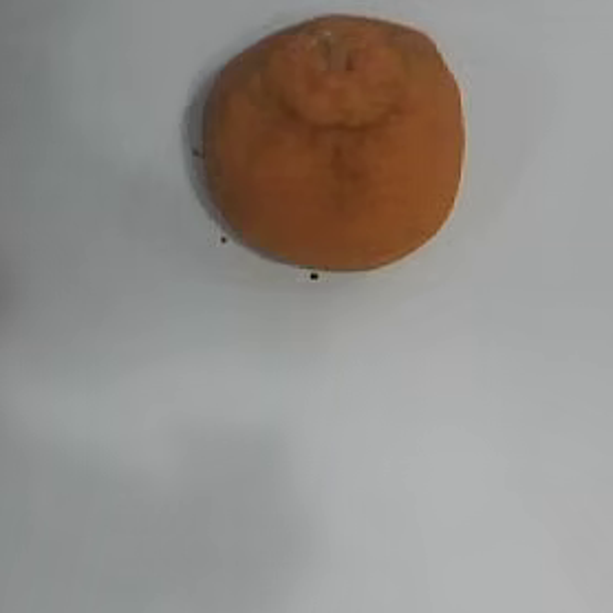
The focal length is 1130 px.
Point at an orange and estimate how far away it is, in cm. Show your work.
Pixel: (334, 142)
Opposite edges: (327, 16), (327, 270)
Span in the image = 270 − 16 = 254 px
Physical span ≈ 6.5 cm
Distance = focal length × physical span ÷ span in the image = 1130 × 6.5 ÷ 254 = 28.9 cm
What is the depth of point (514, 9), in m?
0.325
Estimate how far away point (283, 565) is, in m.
0.320
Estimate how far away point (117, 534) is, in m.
0.322
